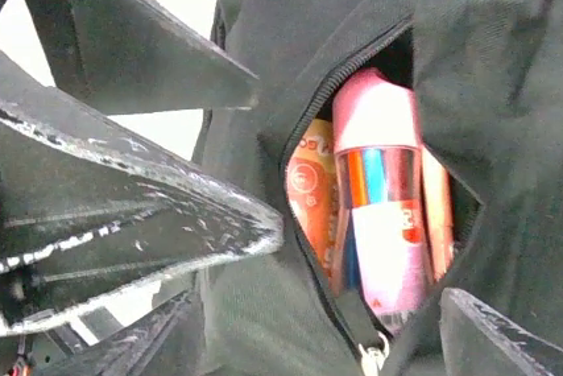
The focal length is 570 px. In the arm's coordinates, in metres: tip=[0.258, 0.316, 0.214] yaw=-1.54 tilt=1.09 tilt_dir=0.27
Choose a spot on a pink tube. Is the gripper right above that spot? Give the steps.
Pink tube: at (379, 213)
Going straight down, the gripper lands at: (417, 310)
Offset right in the picture ≈ -0.020 m
Offset up in the picture ≈ 0.045 m
Picture right, in the arm's axes = (cos(yaw), sin(yaw)) = (cos(-1.54), sin(-1.54)) = (0.031, -1.000)
Picture up, in the arm's axes = (-sin(yaw), cos(yaw)) = (1.000, 0.031)
Move = offset right × picture right + offset up × picture up = -0.020 × (0.031, -1.000) + 0.045 × (1.000, 0.031) = (0.044, 0.021) m
Goal = tip + move = (0.258, 0.316) + (0.044, 0.021) = (0.302, 0.337) m
Distance to move = √(0.044² + 0.021²) = 0.049 m
Lined up (within 0.02 m)? 0.049 ≥ 0.02, so no
